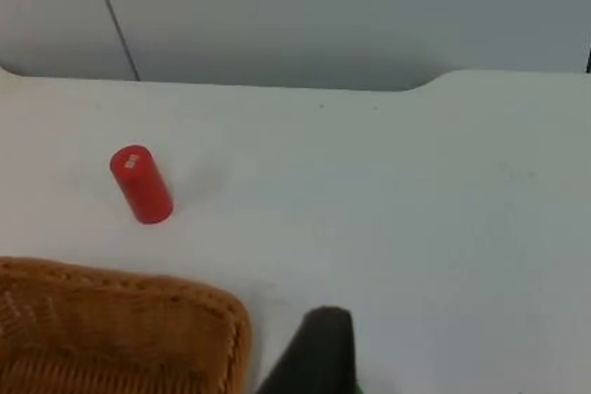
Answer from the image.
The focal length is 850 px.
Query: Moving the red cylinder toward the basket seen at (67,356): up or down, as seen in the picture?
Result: Down
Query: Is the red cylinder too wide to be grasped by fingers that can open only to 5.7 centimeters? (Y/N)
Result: N
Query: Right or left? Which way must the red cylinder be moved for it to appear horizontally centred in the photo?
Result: Right
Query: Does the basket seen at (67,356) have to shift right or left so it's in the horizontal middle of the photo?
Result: Right
